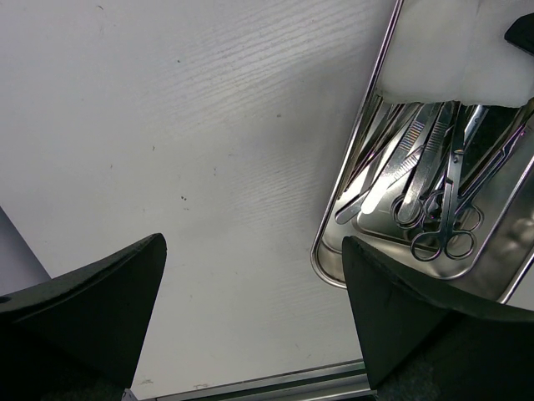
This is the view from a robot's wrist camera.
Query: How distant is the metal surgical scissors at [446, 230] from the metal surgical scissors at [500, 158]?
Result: Approx. 68 mm.
